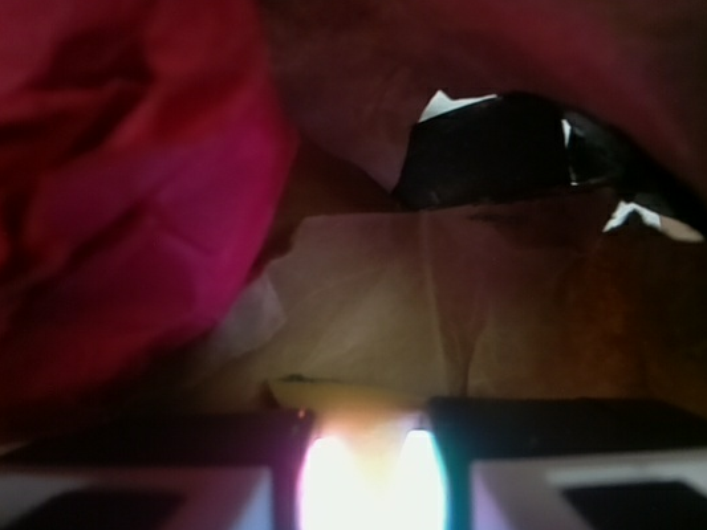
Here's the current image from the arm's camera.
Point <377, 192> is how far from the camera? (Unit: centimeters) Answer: 8.3
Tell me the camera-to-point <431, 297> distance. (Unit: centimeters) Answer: 8.5
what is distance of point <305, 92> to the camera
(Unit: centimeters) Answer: 7.3
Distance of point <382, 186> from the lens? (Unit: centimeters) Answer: 8.3
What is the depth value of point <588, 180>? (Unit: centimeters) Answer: 7.3
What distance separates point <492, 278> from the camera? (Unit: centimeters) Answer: 8.2
